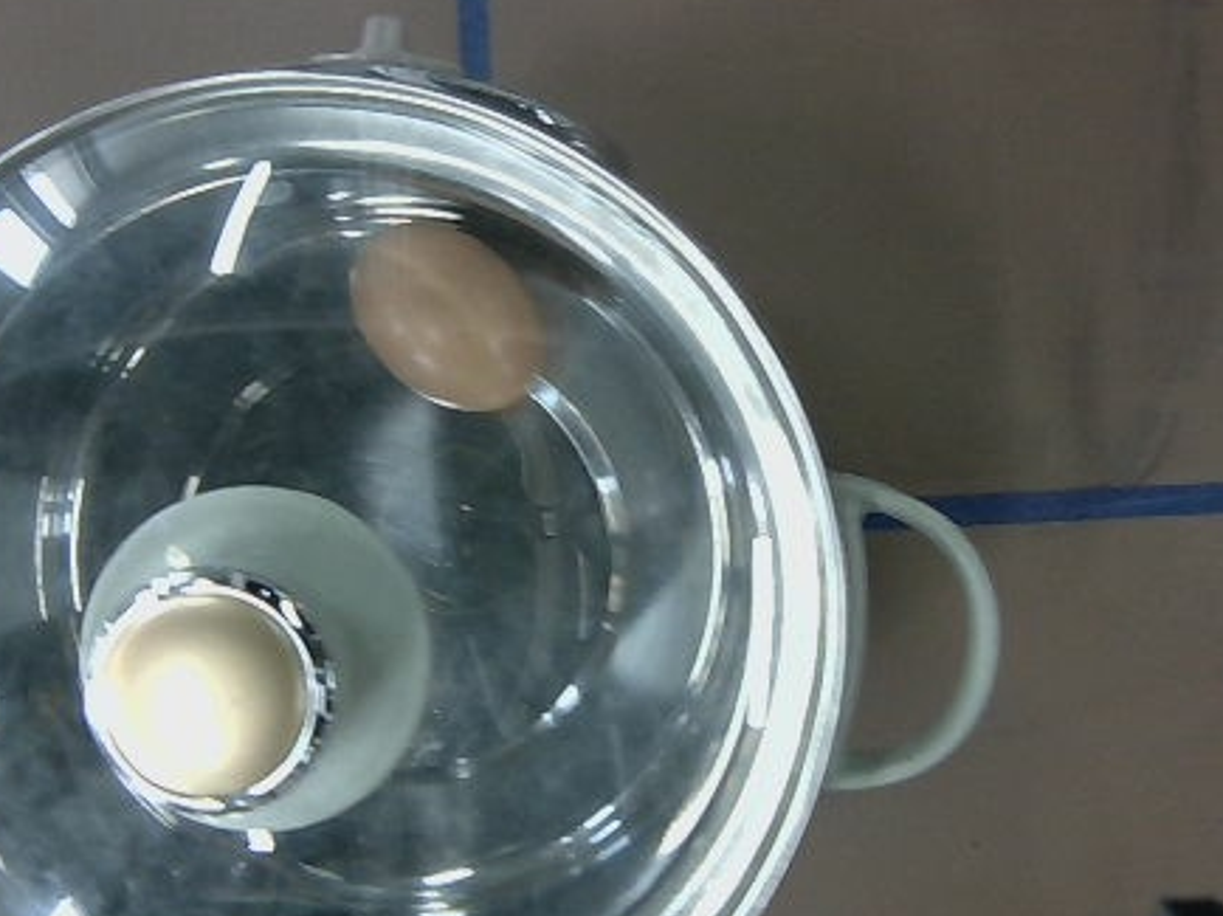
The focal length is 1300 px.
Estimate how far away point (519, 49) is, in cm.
40.9
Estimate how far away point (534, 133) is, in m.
0.276
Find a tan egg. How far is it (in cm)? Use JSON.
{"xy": [446, 314], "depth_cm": 32.0}
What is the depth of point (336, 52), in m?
0.412
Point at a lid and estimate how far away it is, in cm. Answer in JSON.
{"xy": [302, 381], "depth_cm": 34.6}
